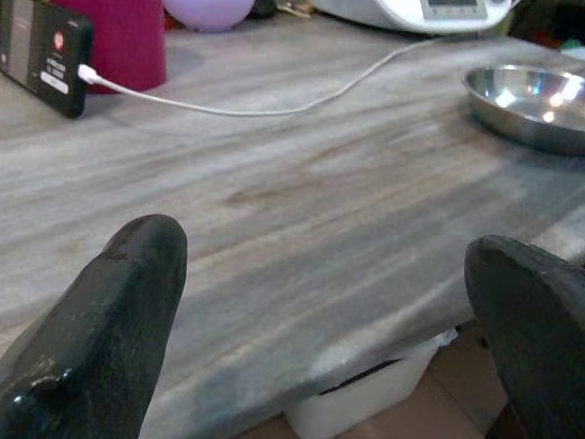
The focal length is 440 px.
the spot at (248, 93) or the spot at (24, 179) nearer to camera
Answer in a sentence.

Checking the spot at (248, 93) against the spot at (24, 179), the one with less depth is the spot at (24, 179).

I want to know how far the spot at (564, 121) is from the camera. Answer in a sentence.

The camera sees the spot at (564, 121) at a depth of 380 mm.

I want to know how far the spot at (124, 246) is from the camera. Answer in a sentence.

Along the camera's viewing axis, the spot at (124, 246) is 80 mm out.

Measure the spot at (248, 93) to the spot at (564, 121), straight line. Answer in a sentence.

The direct distance between the spot at (248, 93) and the spot at (564, 121) works out to 285 mm.

